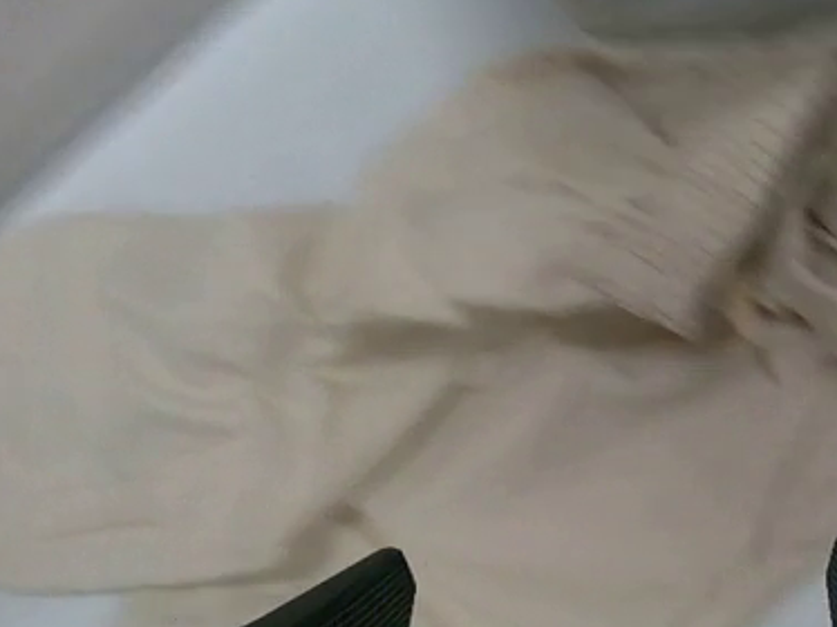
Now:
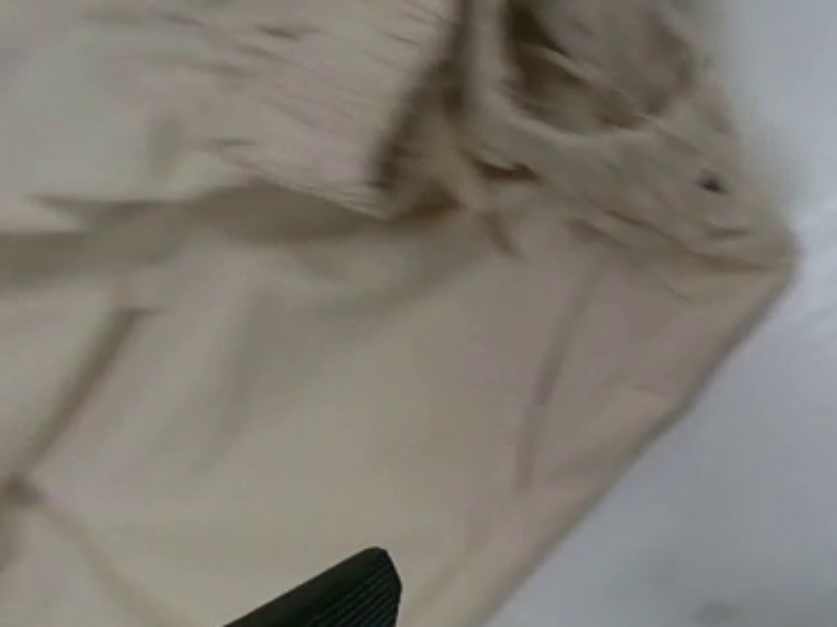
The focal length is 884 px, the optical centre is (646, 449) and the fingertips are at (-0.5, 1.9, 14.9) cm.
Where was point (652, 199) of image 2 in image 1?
out of view
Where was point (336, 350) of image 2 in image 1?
[624, 434]
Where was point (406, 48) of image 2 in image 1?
[731, 225]
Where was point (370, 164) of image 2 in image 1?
[692, 301]
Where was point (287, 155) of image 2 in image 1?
[634, 289]
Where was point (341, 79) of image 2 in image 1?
[680, 241]
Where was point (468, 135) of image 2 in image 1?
[758, 288]
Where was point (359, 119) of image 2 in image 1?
[689, 270]
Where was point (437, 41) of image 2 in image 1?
[752, 222]
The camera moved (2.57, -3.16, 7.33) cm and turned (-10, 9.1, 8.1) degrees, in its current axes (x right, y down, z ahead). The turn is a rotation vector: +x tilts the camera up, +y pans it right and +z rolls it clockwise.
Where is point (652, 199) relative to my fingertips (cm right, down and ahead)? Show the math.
Same point in image 1: out of view, so can't triangulate
Estimated depth: about 23.0 cm
Right of the camera = (x - centre x) * depth / focal length = (652 - 646) * 23.0 / 884 = 0.2 cm
Down from the camera = (y - centre y) * depth / focal length = (199 - 449) * 23.0 / 884 = -6.5 cm
Offset = (right, down, depth) - fingertips = (0.2, -6.5, 23.0) - (-0.5, 1.9, 14.9) = (0.7, -8.4, 8.1) cm
Between the fingers? no
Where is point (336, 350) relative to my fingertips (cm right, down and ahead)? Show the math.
Same point in image 1: (624, 434)
Lens distortion: small
Corrected for the turn = (624, 434) rotated by (10, -9.1, -8.1) degrees = (467, 290)
Shift in x = 467 - 336 = 131 px
Pixels from centre = 467 - 646 = -179 px
Depth = (focal length * move right - pixels from centre * move ahead) / shift = (884 * 2.57 - (-179) * 7.33) / 131 = (2271.88 - (-1312.07)) / 131 = 3583.95 / 131 = 27.4 cm
Right of the camera = (x - centre x) * depth / focal length = (336 - 646) * 27.4 / 884 = -9.6 cm
Down from the camera = (y - centre y) * depth / focal length = (350 - 449) * 27.4 / 884 = -3.1 cm
Offset = (right, down, depth) - fingertips = (-9.6, -3.1, 27.4) - (-0.5, 1.9, 14.9) = (-9.1, -5.0, 12.5) cm
Between the fingers? no
